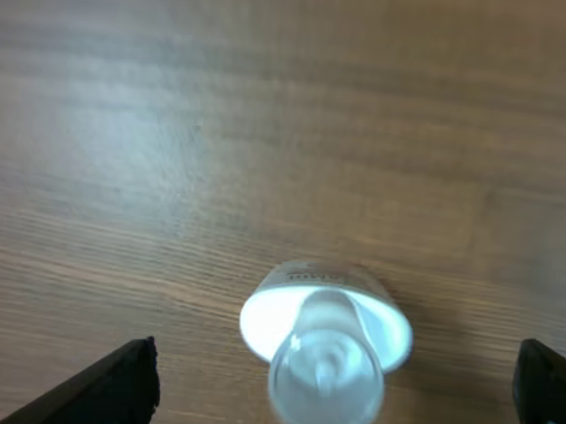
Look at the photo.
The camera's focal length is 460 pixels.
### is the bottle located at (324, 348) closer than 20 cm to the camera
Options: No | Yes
Yes

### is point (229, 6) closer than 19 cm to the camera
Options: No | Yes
No

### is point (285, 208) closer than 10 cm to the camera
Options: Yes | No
No

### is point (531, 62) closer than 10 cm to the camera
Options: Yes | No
No

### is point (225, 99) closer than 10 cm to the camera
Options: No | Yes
No

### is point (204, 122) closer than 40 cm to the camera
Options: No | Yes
Yes

